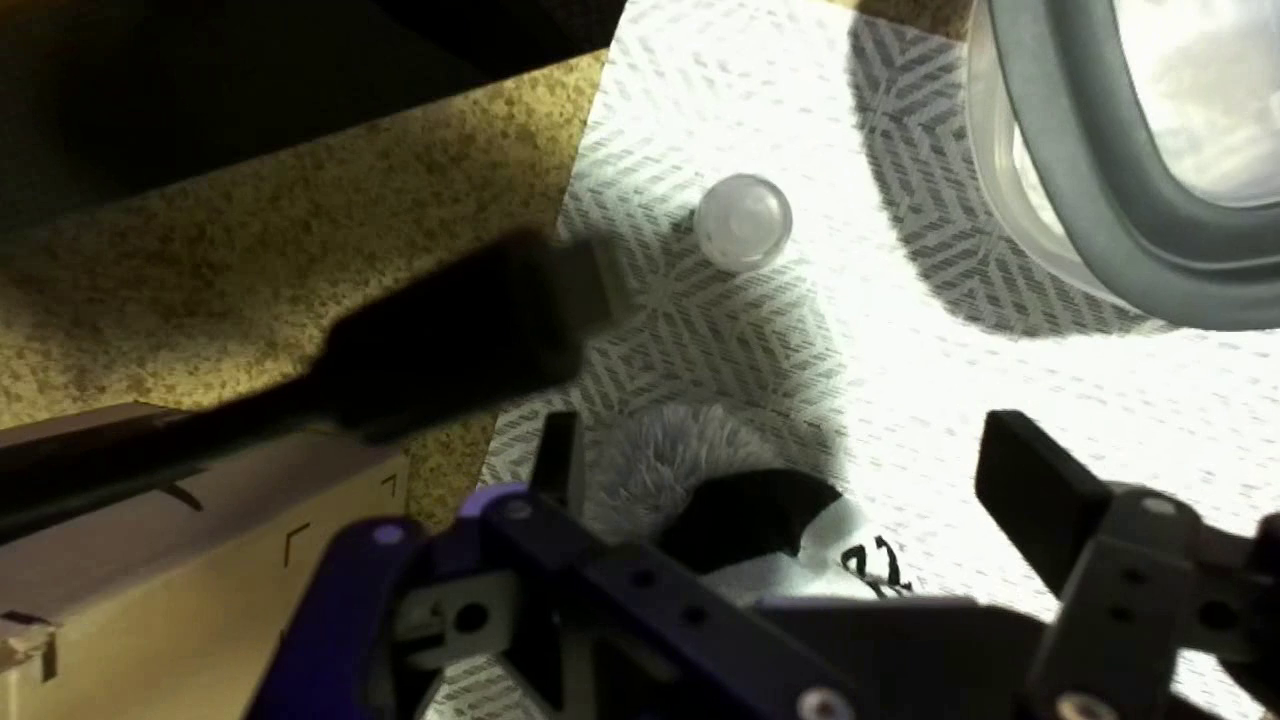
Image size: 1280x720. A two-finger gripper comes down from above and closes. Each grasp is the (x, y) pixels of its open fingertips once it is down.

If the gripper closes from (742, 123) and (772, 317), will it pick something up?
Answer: Yes

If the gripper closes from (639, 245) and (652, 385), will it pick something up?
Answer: No

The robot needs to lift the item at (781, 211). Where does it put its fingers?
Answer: [[672, 243], [817, 204]]

